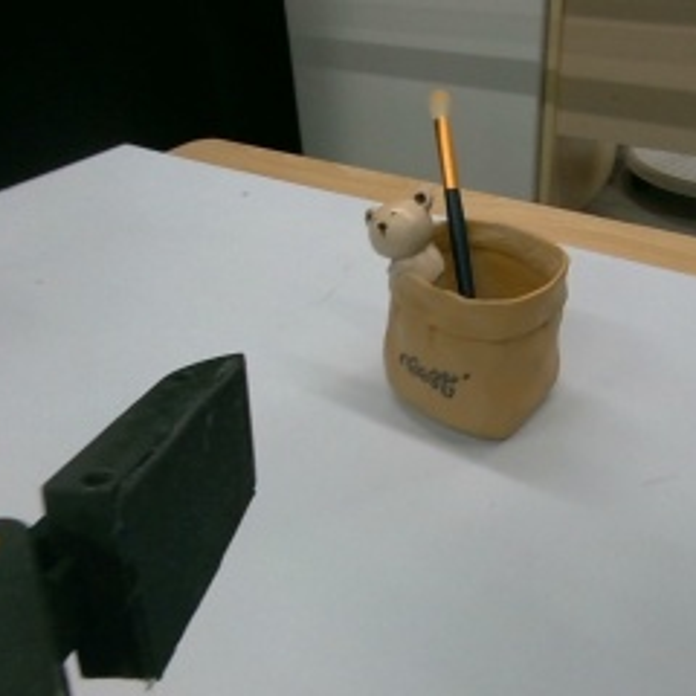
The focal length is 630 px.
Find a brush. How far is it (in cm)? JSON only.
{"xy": [459, 245], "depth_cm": 27.5}
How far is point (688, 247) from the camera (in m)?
0.472
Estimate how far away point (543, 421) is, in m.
0.299
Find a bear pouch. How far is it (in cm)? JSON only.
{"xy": [474, 349], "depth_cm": 26.0}
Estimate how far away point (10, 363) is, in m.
0.348
